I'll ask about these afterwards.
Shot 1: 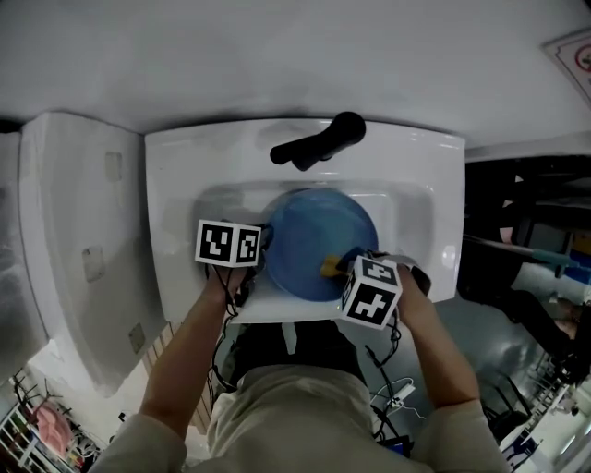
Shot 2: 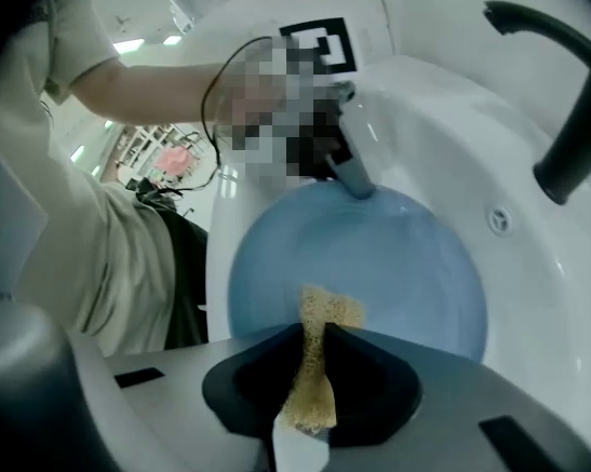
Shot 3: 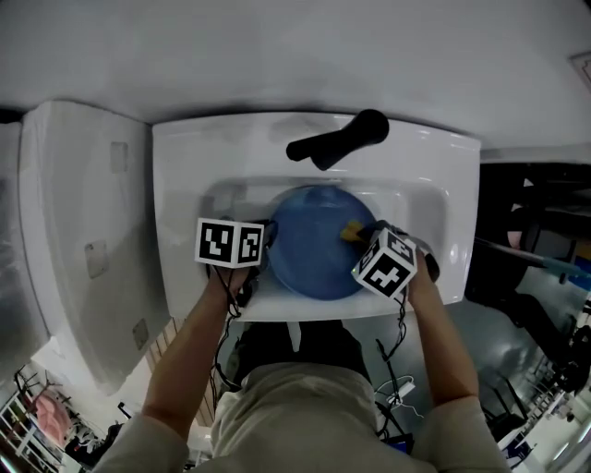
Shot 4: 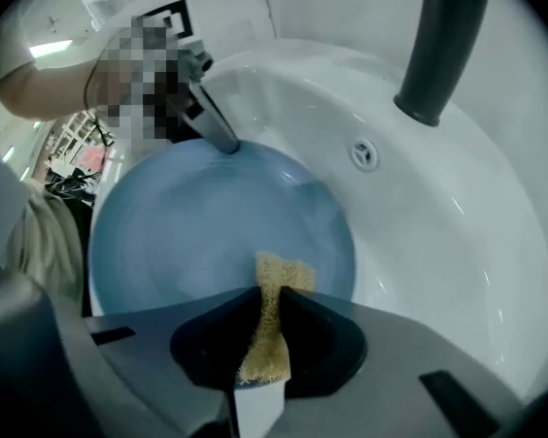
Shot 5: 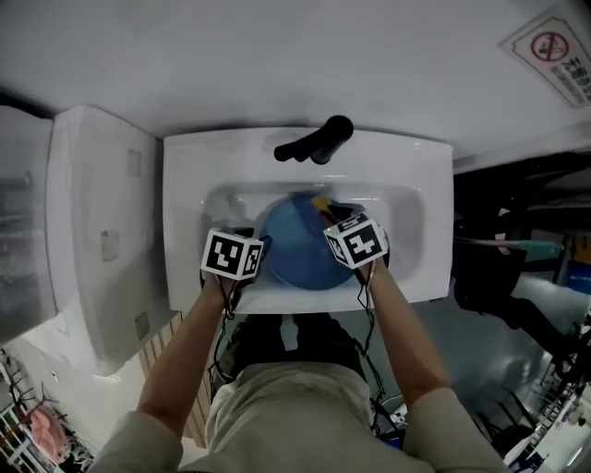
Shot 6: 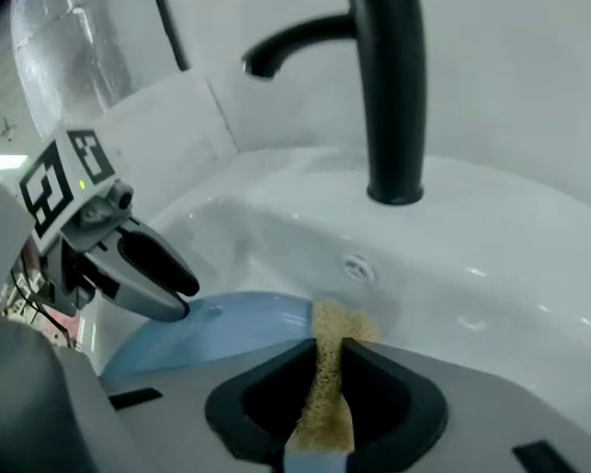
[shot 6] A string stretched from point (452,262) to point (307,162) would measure 192 millimeters.
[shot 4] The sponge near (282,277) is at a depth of 116 millimeters.
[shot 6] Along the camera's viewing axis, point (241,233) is 286 millimeters out.
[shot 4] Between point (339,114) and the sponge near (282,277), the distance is 158 millimeters.
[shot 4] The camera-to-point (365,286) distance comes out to 142 millimeters.
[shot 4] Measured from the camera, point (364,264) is 150 millimeters away.
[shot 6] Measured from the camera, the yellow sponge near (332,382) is 88 millimeters away.
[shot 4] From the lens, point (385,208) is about 111 millimeters away.
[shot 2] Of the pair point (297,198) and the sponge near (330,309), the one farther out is point (297,198).
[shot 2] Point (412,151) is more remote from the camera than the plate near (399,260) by 28 millimeters.
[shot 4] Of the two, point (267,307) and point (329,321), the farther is point (267,307).
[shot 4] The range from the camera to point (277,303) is 103 millimeters.
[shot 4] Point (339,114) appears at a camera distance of 116 millimeters.
